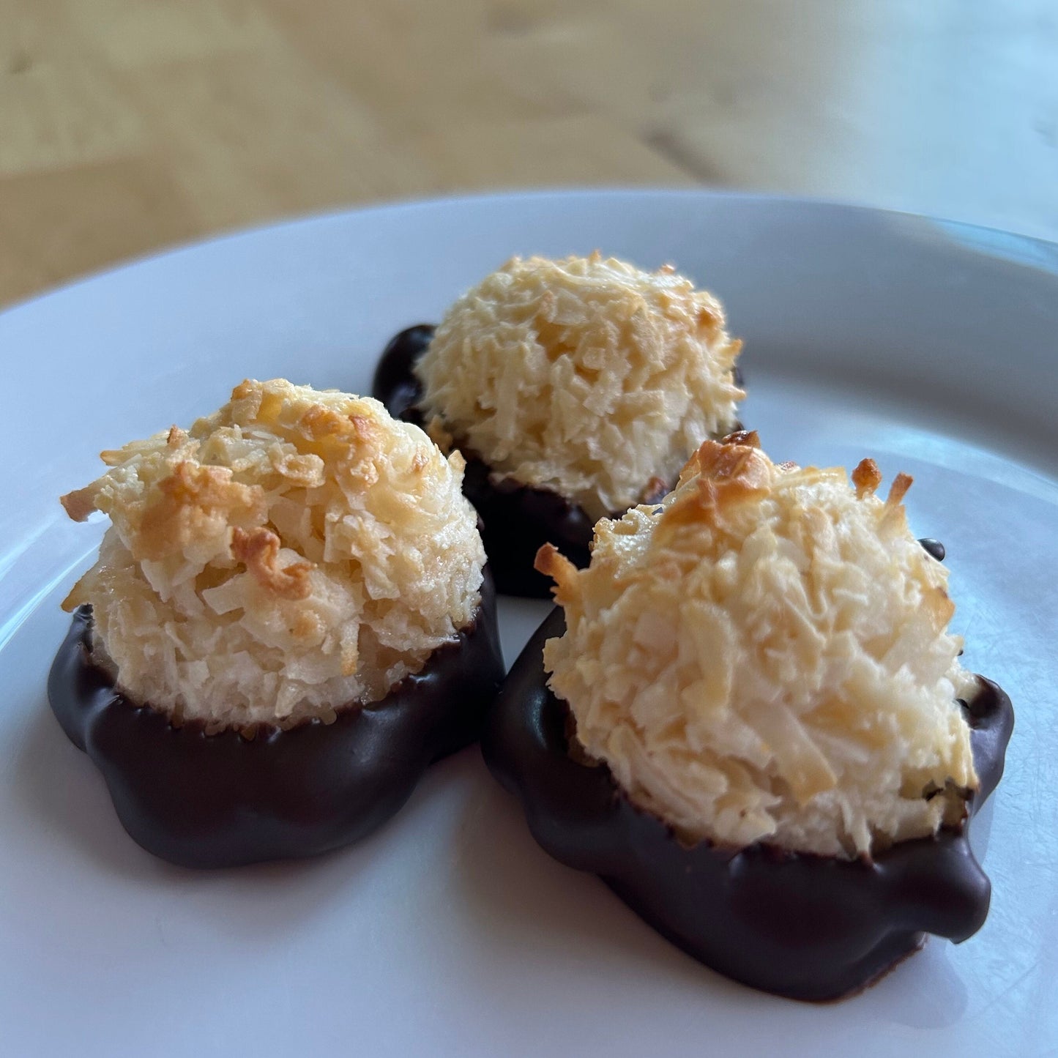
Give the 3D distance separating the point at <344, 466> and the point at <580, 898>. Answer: Just about 0.050m.
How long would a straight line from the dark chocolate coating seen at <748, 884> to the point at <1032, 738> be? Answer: Around 0.045m.
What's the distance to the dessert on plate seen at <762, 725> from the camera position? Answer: Its depth is about 0.162m.
